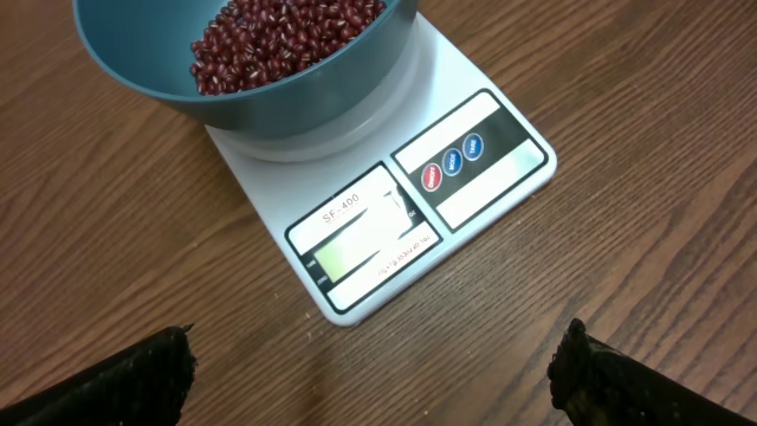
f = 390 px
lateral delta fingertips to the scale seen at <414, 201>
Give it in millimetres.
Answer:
19 mm right
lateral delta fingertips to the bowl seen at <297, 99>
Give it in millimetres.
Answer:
32 mm left
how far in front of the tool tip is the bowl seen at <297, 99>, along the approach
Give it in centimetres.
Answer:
about 8.7 cm
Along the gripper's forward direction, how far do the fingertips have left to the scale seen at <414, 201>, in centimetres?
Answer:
about 11.8 cm
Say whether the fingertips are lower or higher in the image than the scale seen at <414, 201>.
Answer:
lower
